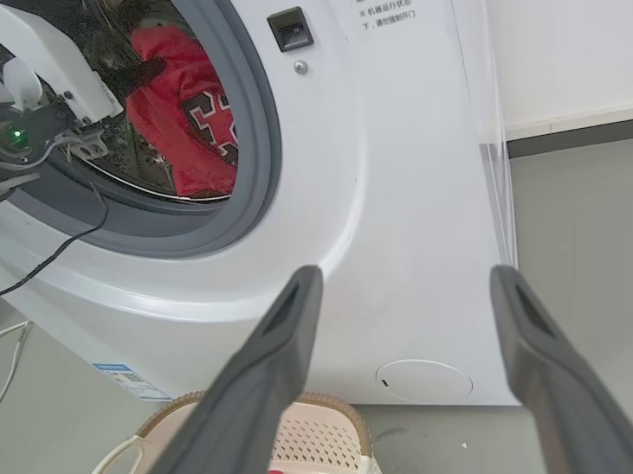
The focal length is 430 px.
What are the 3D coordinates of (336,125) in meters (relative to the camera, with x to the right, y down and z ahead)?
(0.014, -0.079, 0.305)

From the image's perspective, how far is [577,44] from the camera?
0.707 metres

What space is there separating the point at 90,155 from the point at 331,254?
32.7cm

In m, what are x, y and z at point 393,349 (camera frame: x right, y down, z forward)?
(0.082, 0.122, 0.449)

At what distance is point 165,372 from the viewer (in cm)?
63.6

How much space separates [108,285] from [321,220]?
0.303 metres

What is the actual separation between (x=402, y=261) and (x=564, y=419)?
29.1 cm

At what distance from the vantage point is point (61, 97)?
0.329 m

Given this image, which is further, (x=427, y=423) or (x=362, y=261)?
(x=427, y=423)

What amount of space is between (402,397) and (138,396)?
0.455 m

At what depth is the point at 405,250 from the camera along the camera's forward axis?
342mm

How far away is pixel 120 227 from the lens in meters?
0.483

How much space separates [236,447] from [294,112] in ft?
0.896

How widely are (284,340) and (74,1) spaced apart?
771 millimetres

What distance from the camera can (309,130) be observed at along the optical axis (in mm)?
316

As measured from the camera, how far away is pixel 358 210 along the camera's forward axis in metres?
0.328

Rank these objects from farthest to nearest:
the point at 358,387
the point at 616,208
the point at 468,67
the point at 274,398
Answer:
the point at 616,208 > the point at 358,387 > the point at 468,67 > the point at 274,398

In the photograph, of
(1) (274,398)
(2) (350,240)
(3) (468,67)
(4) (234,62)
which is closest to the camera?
(1) (274,398)

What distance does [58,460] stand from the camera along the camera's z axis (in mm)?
786

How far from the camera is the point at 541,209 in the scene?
74.4 cm

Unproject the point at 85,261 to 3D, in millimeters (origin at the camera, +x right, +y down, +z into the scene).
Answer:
(-254, 28, 523)

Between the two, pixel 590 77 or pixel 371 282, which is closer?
pixel 371 282
